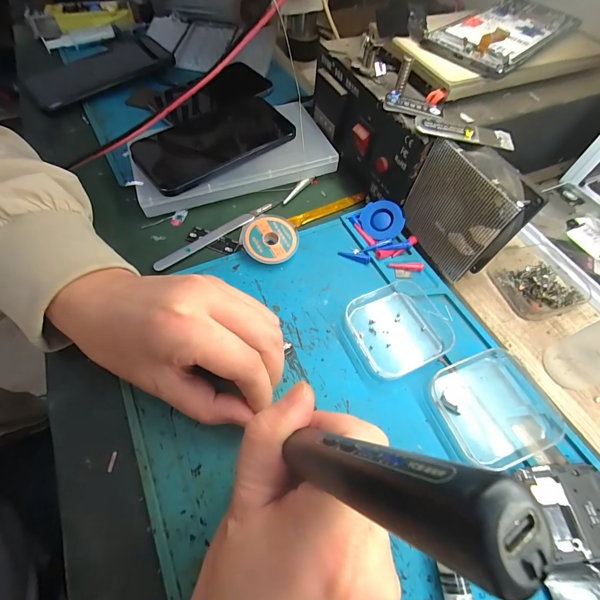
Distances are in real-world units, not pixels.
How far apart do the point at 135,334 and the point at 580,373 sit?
277 millimetres

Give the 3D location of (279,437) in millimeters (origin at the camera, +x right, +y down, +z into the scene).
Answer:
(-8, 57, 131)

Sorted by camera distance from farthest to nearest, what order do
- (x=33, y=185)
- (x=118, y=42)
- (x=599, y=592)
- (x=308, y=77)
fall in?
(x=118, y=42), (x=308, y=77), (x=33, y=185), (x=599, y=592)

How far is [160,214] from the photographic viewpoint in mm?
284

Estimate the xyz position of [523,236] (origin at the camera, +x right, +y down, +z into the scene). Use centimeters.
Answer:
(20.1, -5.7, 28.3)

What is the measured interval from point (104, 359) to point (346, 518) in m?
0.151

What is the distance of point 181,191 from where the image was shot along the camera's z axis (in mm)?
271

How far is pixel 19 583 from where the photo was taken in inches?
10.29

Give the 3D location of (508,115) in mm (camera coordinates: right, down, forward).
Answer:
(163, -144, 247)

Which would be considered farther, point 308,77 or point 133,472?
point 308,77

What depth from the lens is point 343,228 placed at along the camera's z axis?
285 millimetres

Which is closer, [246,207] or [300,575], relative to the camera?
[300,575]

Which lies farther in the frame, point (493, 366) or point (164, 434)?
point (493, 366)

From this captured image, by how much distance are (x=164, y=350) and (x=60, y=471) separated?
0.349 feet

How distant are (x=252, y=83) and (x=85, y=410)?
0.410 metres

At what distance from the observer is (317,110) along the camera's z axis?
1.055 feet

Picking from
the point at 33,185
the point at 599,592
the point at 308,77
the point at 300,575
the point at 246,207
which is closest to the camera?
the point at 300,575

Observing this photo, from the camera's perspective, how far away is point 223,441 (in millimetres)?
192

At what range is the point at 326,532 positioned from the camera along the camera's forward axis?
102 mm

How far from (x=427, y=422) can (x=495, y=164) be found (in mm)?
176

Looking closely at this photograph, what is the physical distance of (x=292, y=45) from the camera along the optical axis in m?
0.405

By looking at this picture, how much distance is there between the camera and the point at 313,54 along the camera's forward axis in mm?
405

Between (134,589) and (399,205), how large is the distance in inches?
12.06
